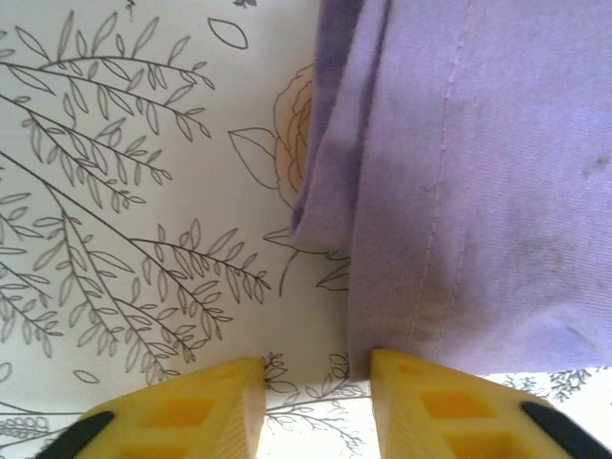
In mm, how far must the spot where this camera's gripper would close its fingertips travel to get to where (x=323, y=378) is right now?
4

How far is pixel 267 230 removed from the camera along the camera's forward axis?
87mm

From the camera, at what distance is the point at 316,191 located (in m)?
0.081

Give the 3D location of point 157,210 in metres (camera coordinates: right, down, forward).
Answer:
(-0.034, -0.004, 0.083)

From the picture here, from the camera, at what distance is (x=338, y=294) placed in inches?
3.64

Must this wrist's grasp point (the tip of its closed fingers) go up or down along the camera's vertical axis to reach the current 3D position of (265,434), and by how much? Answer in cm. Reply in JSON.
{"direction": "down", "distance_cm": 1.8}

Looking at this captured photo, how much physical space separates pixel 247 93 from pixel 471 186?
0.053m

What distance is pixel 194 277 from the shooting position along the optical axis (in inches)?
3.40

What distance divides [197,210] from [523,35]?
0.080 meters

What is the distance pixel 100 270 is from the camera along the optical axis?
3.27 inches

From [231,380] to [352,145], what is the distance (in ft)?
0.177

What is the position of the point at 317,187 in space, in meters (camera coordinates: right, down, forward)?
(0.002, -0.009, 0.081)

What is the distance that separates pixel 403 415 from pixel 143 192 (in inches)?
2.69

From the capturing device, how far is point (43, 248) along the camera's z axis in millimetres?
80

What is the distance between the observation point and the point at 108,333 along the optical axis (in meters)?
0.085

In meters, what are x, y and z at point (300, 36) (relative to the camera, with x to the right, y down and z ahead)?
(-0.002, -0.043, 0.082)

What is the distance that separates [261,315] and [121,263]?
0.112ft

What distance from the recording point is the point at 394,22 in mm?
73

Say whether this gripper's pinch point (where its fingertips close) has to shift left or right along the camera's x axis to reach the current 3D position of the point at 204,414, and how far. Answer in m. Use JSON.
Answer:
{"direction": "left", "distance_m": 0.022}

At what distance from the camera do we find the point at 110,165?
8.0 cm

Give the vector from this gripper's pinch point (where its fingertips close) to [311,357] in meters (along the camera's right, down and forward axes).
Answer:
(-0.001, -0.002, 0.000)

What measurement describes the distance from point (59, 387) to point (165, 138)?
6.3 cm
